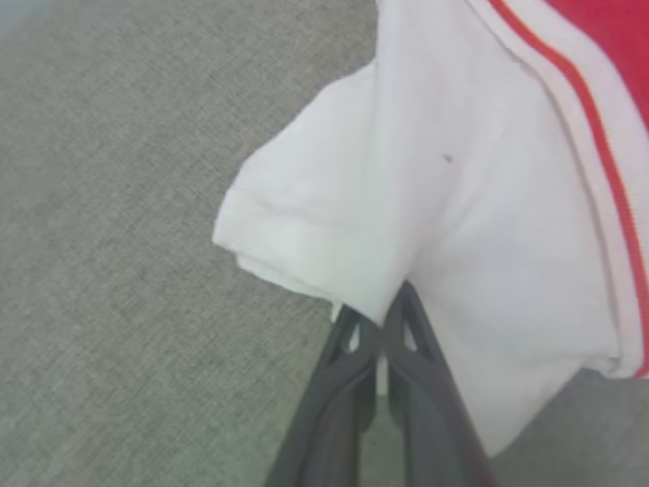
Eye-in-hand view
What's the range from the camera to the point at (526, 44)? Answer in cm.
Approx. 11.7 cm

which is nearer, the point at (60, 263) or the point at (573, 304)
The point at (573, 304)

Which is more close to camera, the point at (140, 23) or the point at (121, 469)?
The point at (121, 469)

What's the z-distance of the point at (552, 208) from the camera? Answer in cm.
Approx. 10.2 cm

